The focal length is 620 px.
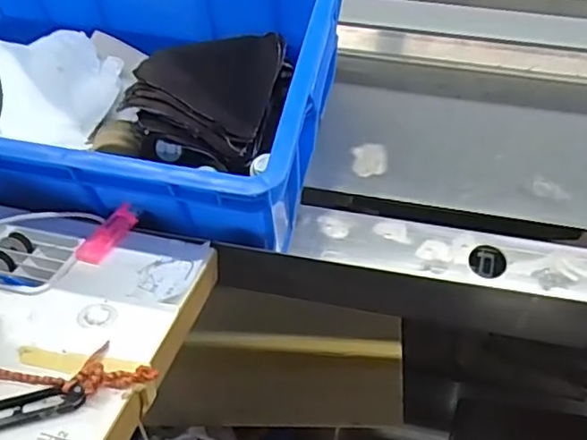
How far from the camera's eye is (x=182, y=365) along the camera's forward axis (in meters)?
0.825

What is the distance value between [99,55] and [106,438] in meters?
0.518

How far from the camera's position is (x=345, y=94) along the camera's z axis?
0.744 m

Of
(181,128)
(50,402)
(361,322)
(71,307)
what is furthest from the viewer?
(361,322)

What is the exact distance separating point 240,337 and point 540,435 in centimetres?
56.6

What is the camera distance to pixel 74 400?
388 mm

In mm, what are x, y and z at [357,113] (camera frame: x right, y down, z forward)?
(76, -127, 736)

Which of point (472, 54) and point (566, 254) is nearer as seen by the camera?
point (566, 254)

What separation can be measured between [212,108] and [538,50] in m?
0.463

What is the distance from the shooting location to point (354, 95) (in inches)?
29.31

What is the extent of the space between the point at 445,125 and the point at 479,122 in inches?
1.56

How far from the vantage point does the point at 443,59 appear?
0.794 meters

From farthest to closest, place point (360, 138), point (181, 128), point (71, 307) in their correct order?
point (360, 138) > point (181, 128) > point (71, 307)

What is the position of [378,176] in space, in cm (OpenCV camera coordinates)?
(9.7, -5.0, 70.8)

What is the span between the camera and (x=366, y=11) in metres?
0.847

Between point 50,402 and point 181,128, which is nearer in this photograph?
point 50,402

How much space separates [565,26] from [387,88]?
286mm

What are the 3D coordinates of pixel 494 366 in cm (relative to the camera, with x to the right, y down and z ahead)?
(35.1, 25.5, 107.8)

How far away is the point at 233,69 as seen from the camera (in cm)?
67.1

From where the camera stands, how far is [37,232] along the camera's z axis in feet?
1.730

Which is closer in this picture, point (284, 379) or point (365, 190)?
point (365, 190)

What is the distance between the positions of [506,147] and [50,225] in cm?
49.6

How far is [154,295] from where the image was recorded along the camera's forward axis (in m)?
0.483
